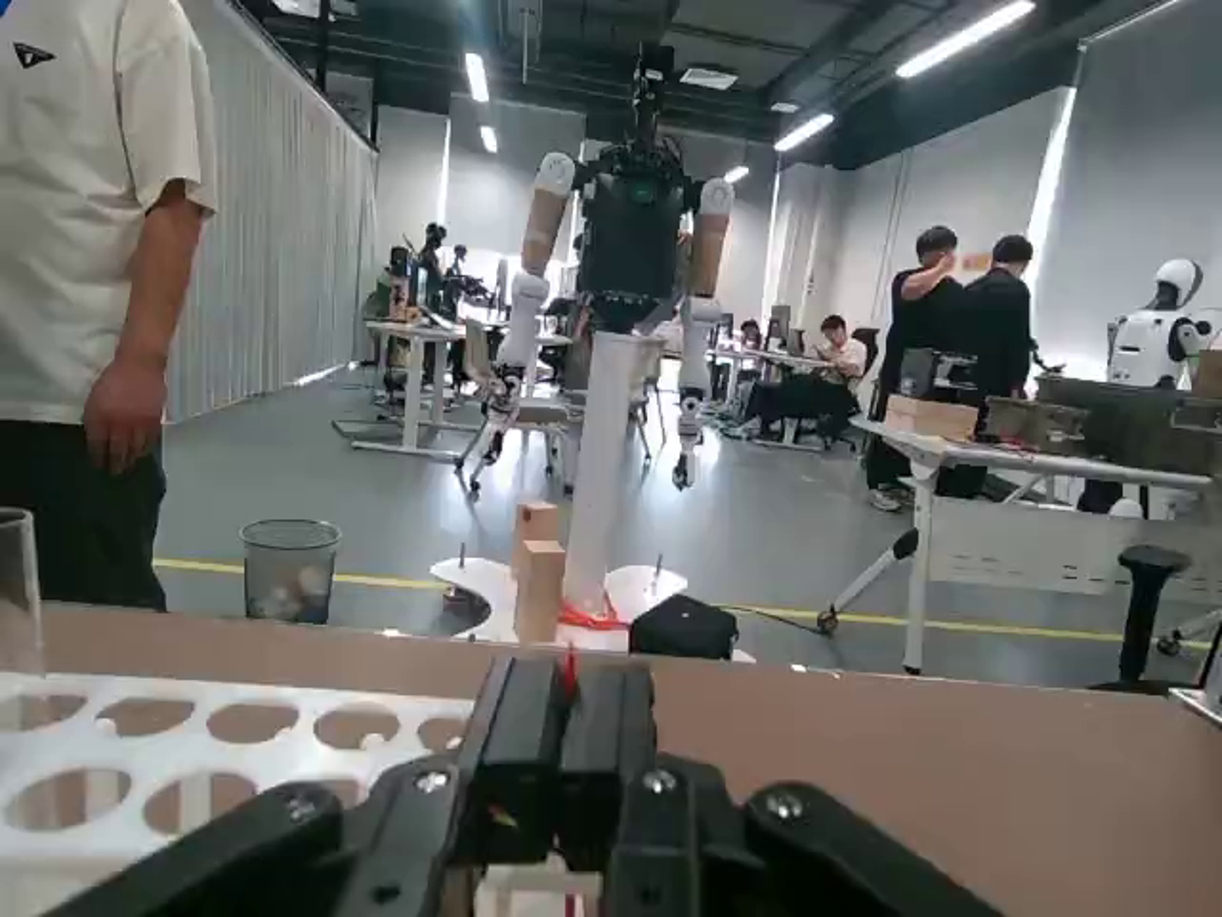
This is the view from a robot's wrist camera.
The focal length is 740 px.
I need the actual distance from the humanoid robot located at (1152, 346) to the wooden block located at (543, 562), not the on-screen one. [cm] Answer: 324.9
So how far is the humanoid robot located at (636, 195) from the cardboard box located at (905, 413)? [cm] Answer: 108.1
